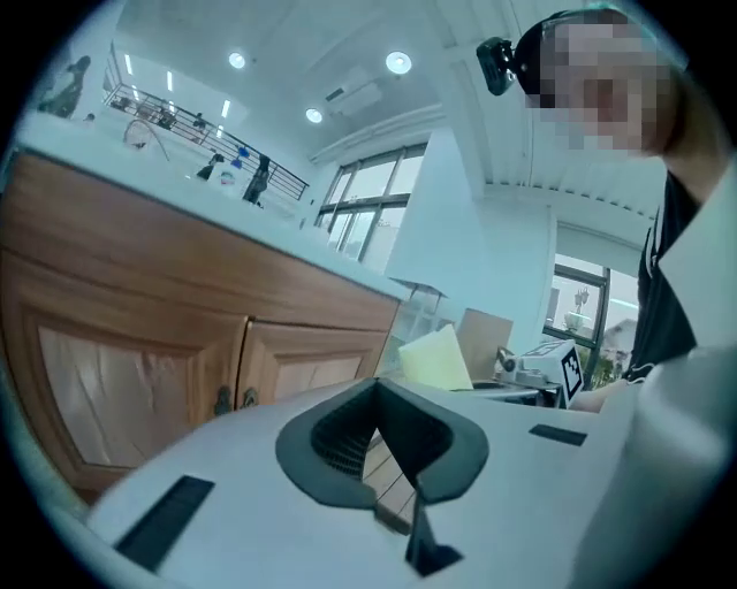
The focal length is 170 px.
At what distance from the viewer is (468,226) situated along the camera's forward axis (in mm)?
2262

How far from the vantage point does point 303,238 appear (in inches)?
6.64

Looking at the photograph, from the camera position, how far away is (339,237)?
420.9 centimetres

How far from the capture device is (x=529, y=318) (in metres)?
1.646

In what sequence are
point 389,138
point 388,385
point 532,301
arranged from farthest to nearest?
point 389,138 > point 532,301 > point 388,385

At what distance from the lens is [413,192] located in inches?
114.69

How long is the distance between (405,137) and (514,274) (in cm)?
402.9

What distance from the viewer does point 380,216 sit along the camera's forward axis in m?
3.644

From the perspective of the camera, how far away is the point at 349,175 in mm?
4753

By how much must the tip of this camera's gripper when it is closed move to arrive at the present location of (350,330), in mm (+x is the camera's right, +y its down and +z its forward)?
(-43, 6, 166)

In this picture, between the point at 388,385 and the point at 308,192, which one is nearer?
the point at 388,385

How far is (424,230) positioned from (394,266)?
760mm

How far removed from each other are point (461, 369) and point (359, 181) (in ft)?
17.582

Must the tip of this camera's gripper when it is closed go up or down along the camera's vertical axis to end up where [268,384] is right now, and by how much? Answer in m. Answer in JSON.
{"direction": "down", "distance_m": 0.060}

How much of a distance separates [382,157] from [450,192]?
2881 mm

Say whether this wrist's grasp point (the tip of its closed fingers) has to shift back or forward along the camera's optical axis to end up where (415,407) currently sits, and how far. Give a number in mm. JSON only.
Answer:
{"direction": "back", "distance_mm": 38}

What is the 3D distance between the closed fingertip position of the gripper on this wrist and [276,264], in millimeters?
143

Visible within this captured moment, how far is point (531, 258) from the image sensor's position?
1725 millimetres

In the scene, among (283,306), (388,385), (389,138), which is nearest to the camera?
(388,385)

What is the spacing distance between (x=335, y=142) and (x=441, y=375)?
6508 millimetres

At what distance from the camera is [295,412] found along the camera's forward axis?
6.4cm

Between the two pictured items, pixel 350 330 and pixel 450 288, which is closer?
pixel 350 330

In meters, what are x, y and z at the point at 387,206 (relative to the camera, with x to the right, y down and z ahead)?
(0.337, -1.941, 3.607)

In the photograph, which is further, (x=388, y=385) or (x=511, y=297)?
(x=511, y=297)

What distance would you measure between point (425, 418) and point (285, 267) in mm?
175

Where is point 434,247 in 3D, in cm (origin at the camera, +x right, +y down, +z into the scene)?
(94.4, -69.7, 250.2)

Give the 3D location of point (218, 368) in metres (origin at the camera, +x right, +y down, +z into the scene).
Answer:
(-0.156, 0.076, 0.134)
